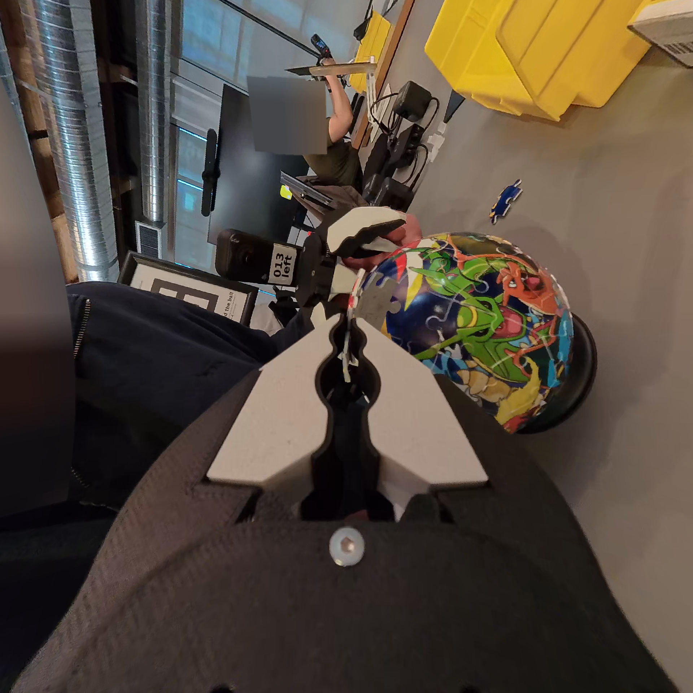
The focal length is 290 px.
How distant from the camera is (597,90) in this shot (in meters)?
0.20

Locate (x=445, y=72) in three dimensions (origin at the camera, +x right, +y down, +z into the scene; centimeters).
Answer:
(11.4, -31.5, 33.3)

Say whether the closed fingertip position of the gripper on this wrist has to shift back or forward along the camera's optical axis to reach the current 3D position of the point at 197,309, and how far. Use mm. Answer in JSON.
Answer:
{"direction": "forward", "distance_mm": 267}

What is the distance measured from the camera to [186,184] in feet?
15.18

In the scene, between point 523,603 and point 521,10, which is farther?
point 521,10

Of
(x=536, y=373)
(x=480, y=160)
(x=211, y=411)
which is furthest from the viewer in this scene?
(x=480, y=160)

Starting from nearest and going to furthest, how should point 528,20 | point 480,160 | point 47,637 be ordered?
1. point 528,20
2. point 47,637
3. point 480,160

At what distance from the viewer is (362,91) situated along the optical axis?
154.1 centimetres

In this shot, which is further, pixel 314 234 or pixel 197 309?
pixel 197 309

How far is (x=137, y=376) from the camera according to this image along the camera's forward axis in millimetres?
308

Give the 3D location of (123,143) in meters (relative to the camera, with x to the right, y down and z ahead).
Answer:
(-2.961, -2.688, 3.856)

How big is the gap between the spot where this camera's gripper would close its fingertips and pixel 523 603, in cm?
12.4

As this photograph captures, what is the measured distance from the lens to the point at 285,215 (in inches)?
140.95

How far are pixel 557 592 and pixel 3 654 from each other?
1.133ft

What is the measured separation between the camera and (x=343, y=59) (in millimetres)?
3755

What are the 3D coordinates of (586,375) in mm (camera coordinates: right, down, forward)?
(135, 17, 164)

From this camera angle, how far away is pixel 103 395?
28.6 centimetres

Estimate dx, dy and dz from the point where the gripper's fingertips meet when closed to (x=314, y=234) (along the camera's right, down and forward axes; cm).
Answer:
(-3.2, -9.5, 13.3)

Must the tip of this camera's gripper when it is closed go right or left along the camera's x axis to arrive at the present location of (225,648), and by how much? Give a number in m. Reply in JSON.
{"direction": "left", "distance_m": 0.017}

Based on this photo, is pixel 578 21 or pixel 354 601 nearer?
pixel 354 601

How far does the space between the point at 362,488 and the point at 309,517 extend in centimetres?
7.4

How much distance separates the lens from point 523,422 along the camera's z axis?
0.477ft

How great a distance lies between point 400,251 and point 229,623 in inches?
6.28

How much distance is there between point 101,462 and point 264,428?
289mm

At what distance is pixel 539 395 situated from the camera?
0.443 ft

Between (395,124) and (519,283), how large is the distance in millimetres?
968

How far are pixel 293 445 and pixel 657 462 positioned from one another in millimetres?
167
